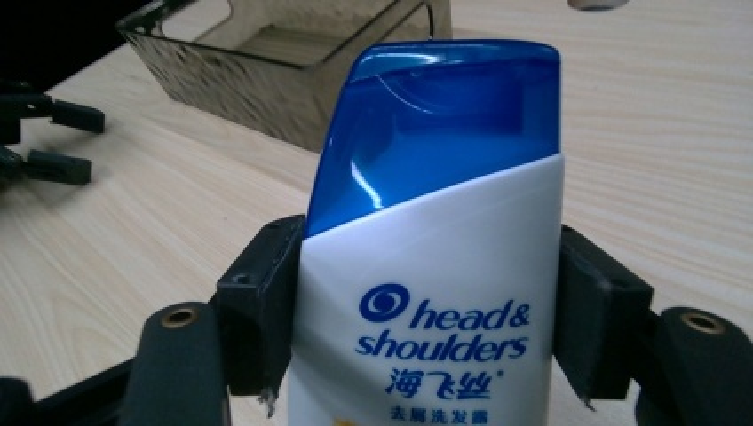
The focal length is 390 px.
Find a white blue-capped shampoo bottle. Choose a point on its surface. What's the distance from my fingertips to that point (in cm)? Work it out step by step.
Where the fingertips would meet: at (406, 242), depth ≈ 11.2 cm
White blue-capped shampoo bottle: at (425, 322), depth ≈ 7.6 cm
Forward = object depth − fingertip depth = 7.6 − 11.2 = -3.6 cm
Right of the fingertips ≈ 0.1 cm
Down from the fingertips ≈ 1.3 cm
Total distance = √(forward² + right² + down²) = √((-3.6)² + 0.1² + 1.3²) = 3.8 cm
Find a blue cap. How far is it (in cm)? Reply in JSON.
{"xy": [446, 119], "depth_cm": 7.7}
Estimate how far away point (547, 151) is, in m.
0.075
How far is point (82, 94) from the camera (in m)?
0.462
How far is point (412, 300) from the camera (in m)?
0.075
